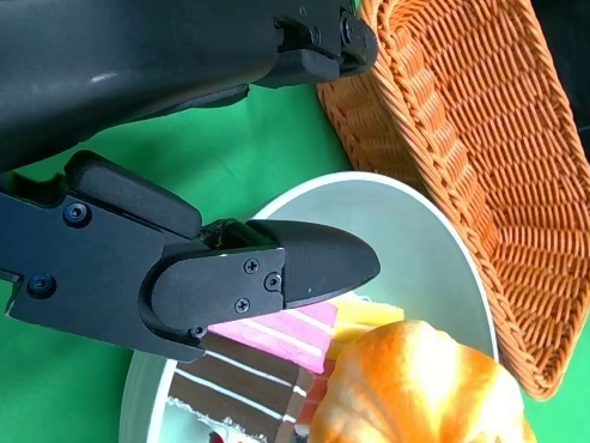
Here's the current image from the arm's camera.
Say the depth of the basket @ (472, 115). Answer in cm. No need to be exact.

I'd say 39 centimeters.

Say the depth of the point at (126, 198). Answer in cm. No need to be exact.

I'd say 10 centimeters.

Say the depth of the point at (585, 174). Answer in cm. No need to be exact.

I'd say 38 centimeters.

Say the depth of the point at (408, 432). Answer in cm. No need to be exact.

I'd say 19 centimeters.

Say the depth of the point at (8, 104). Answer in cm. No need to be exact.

I'd say 6 centimeters.

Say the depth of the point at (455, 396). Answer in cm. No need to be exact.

I'd say 20 centimeters.

